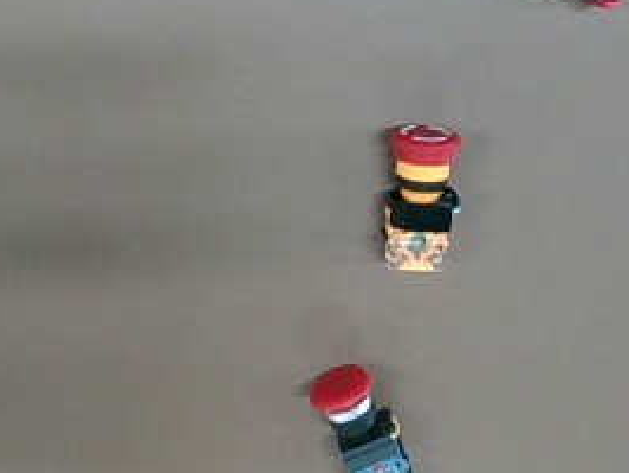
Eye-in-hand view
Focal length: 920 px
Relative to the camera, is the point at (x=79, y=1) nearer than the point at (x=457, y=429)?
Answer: yes
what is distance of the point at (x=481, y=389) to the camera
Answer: 572 millimetres
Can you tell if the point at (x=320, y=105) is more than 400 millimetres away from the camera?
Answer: yes
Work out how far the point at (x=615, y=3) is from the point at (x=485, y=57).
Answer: 70 millimetres
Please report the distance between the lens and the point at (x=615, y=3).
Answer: 485 millimetres
